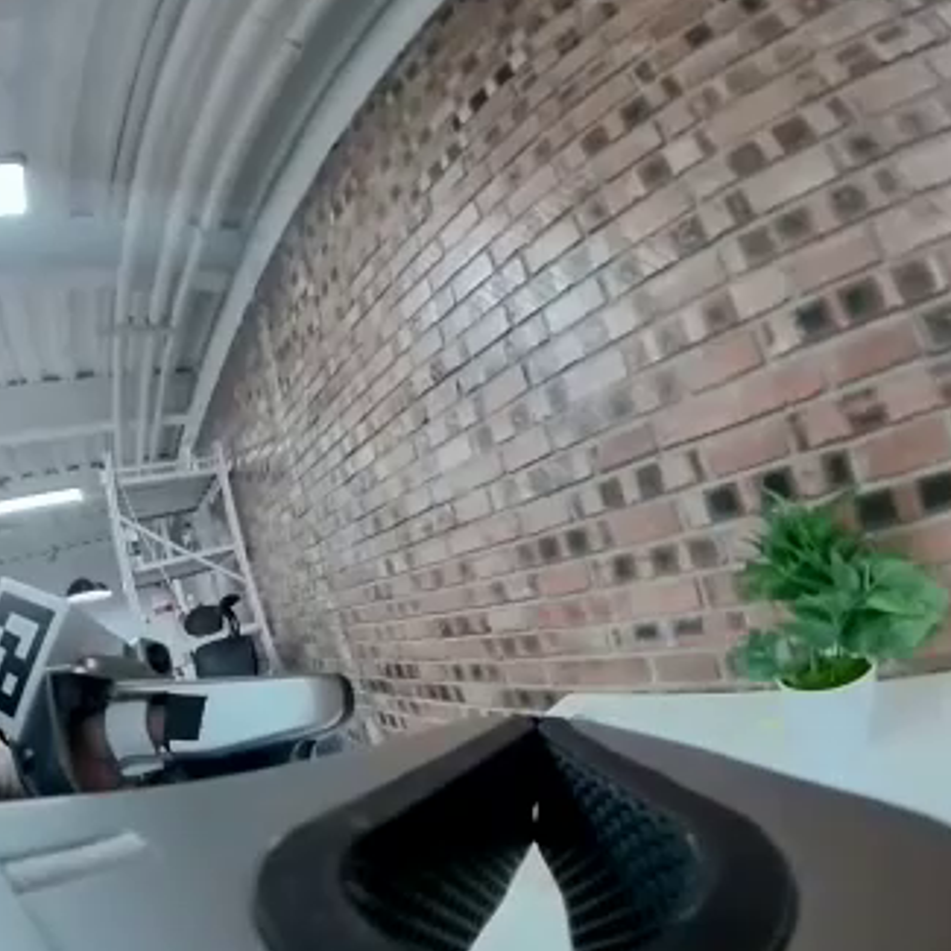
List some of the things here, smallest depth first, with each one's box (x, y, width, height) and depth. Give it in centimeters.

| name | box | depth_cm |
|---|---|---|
| green potted plant | [734, 497, 214, 255] | 37.6 |
| white metal scaffold | [102, 445, 179, 228] | 233.9 |

